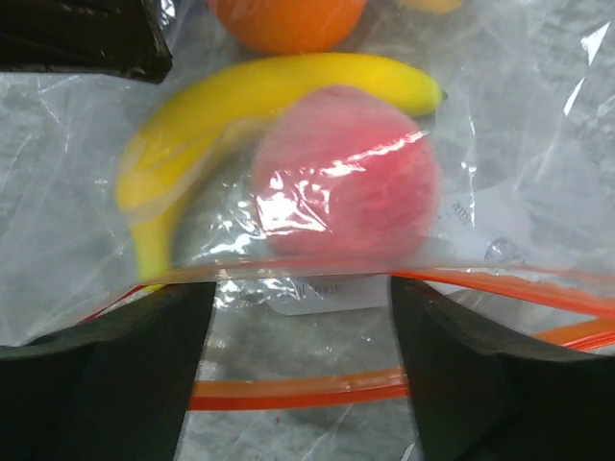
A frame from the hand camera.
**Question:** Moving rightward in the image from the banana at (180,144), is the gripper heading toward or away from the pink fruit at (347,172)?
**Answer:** Toward

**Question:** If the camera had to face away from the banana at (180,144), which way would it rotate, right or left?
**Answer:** Right

